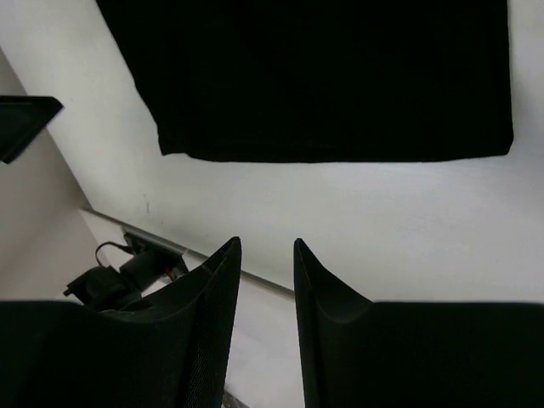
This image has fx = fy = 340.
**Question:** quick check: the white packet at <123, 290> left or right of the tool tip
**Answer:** No white packet in this image.

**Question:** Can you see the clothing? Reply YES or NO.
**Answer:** YES.

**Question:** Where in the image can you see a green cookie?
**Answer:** Not in frame.

